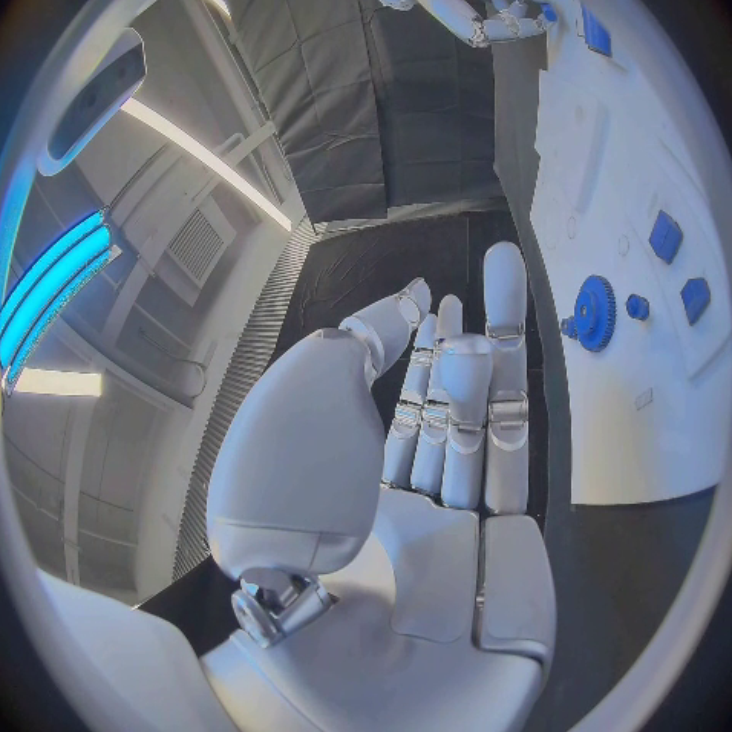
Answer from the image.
Input: I need to know if the spot at x=452, y=209 is closer than 70in to the camera. Answer yes or no.
Output: yes
Input: Verify: the spot at x=215, y=235 has smaller depth from the camera than the spot at x=415, y=264. Answer yes or no.
Output: no
Input: Depth of the spot at x=487, y=216 from the viewer? In inches, please.
Output: ~34.7in
